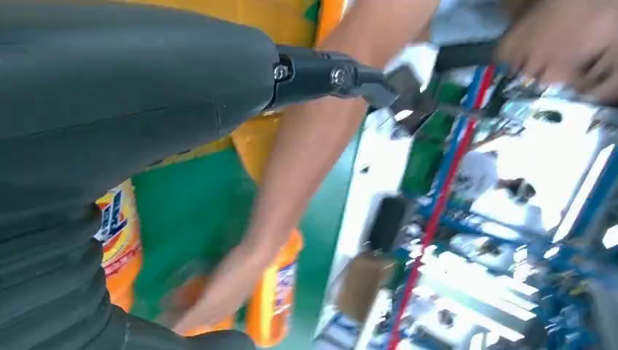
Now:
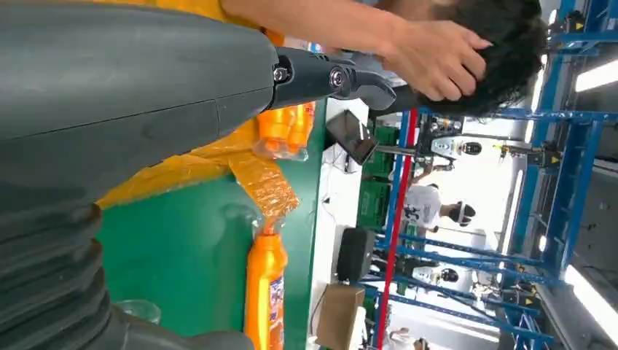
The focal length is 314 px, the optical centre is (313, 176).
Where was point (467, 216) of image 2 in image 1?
[526, 197]
